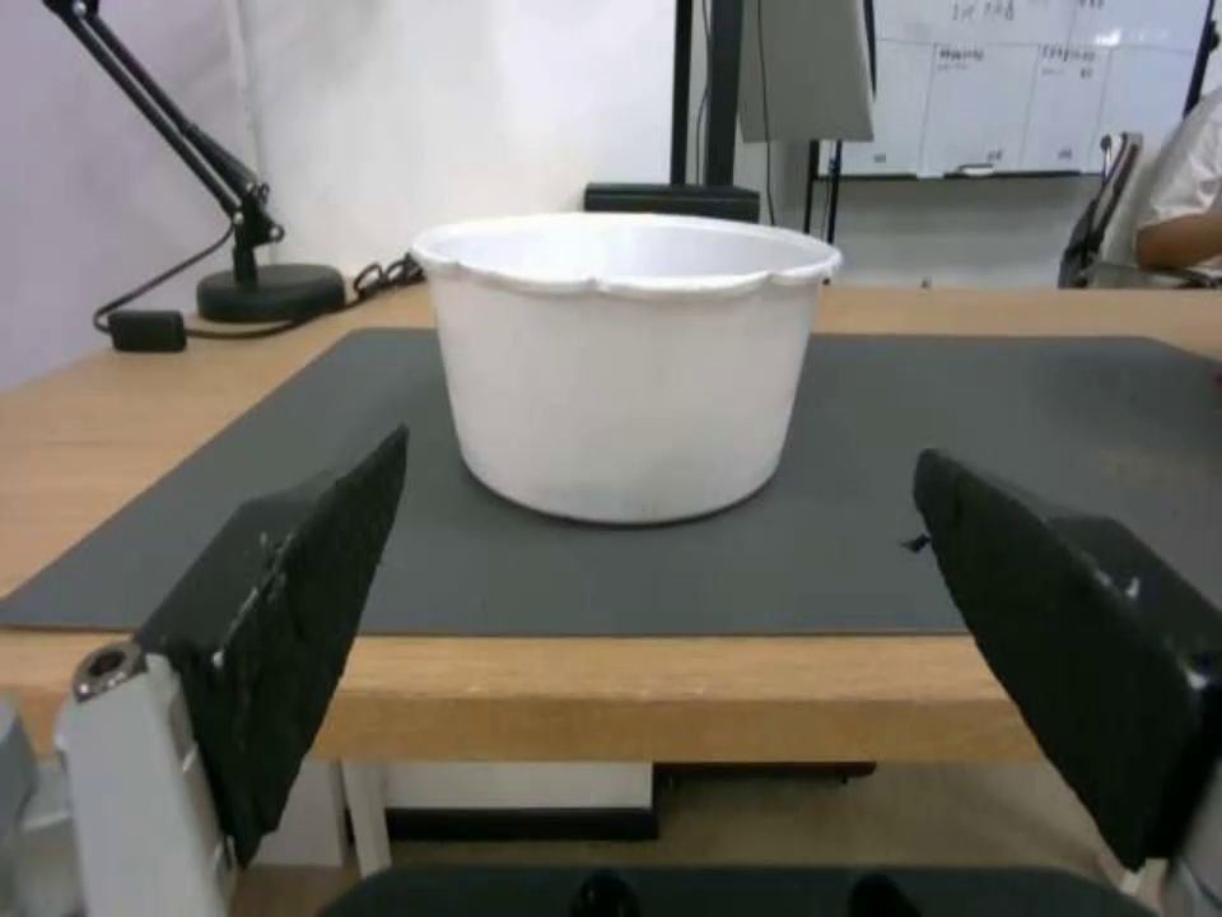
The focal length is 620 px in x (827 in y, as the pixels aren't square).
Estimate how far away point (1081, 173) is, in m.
2.784
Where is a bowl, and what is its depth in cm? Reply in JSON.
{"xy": [625, 364], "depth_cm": 27.6}
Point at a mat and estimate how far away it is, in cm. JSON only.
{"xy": [891, 508], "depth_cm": 31.7}
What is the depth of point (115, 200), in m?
0.801
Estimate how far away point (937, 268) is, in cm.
305.3
